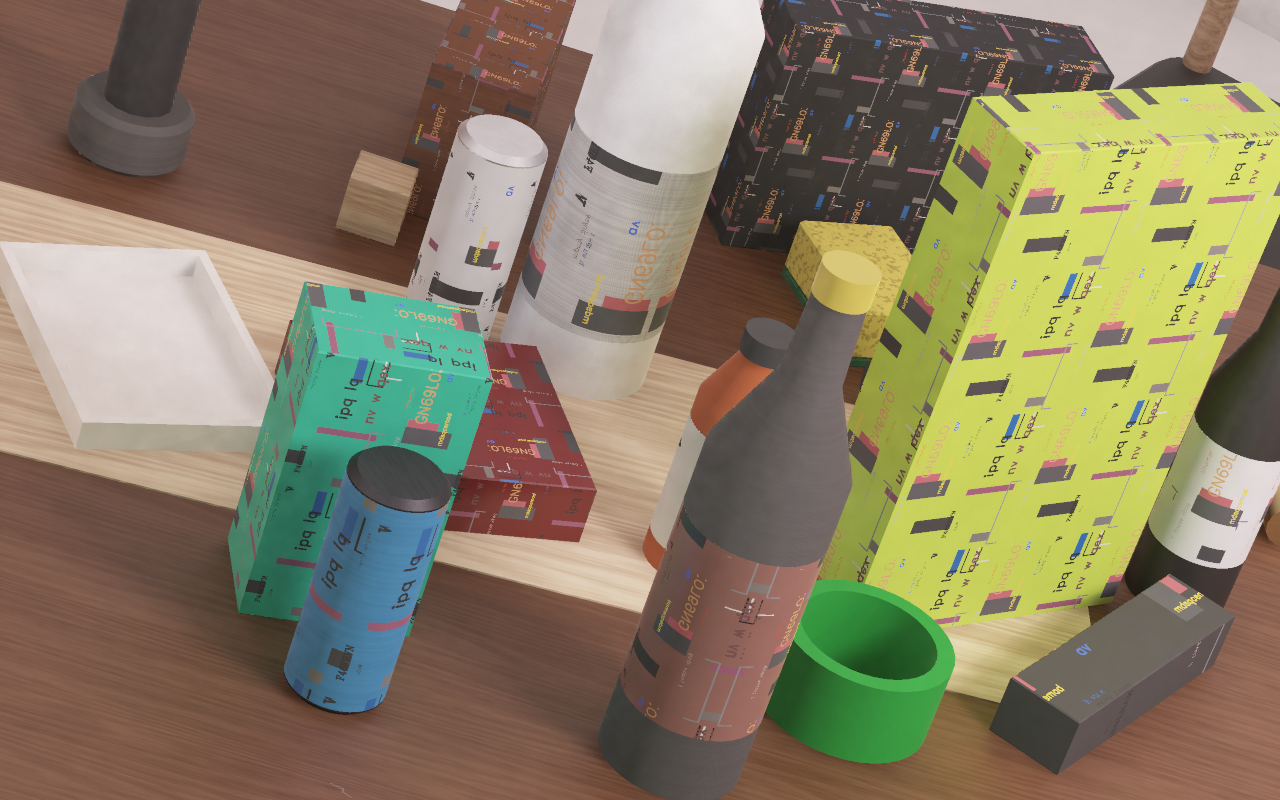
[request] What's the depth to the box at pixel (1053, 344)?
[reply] 2.28 m.
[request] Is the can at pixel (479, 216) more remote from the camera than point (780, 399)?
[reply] Yes.
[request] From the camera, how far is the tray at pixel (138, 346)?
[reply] 2.37 m.
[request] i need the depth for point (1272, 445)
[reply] 2.40 m.
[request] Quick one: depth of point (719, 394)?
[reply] 2.29 m.
